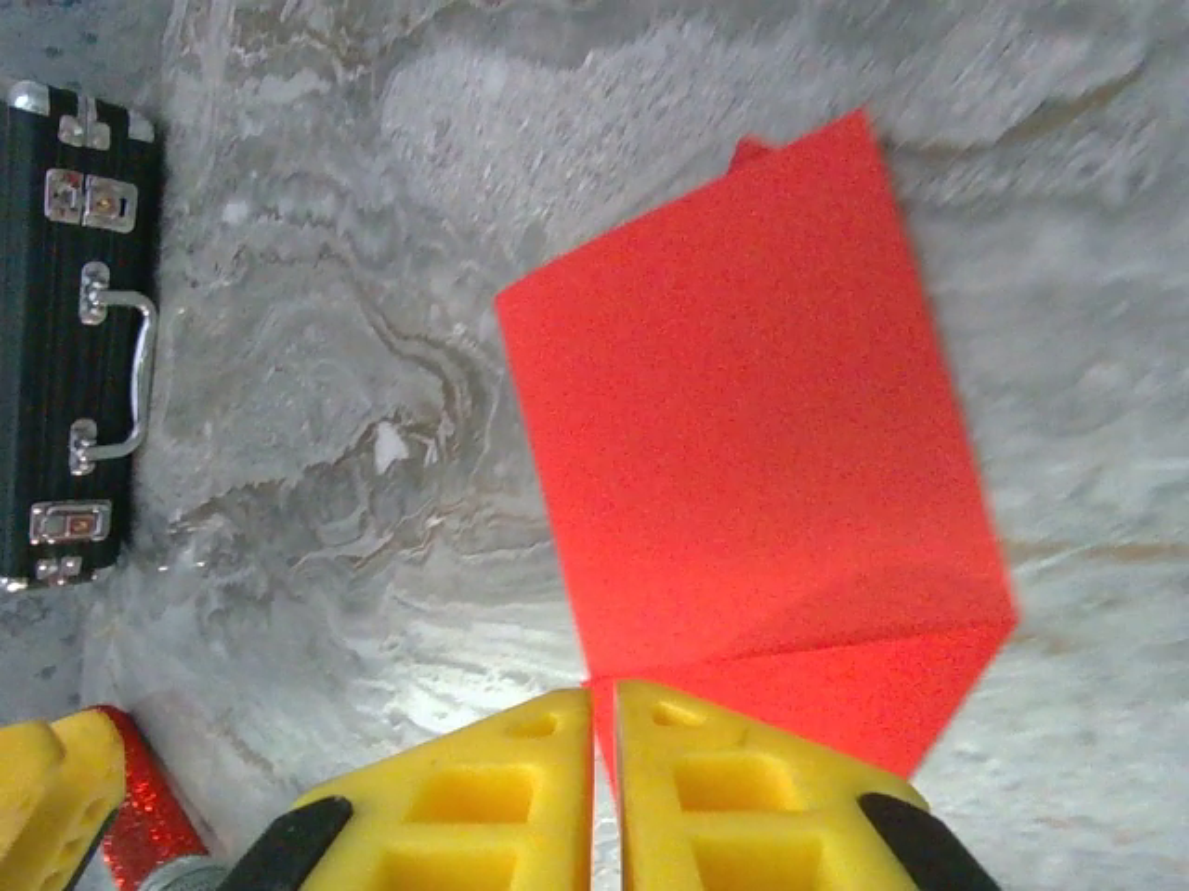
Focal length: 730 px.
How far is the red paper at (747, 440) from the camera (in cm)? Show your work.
True size ≈ 12.3 cm
Opposite edges: (682, 200), (828, 739)
Size in the image = √((828 − 682)² + (739 − 200)²) = 558 px
Depth = focal length × true size ÷ size in the image = 730 × 12.3 ÷ 558 = 16.1 cm
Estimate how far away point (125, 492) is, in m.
0.467
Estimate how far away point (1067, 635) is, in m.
0.120
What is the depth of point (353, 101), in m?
0.274
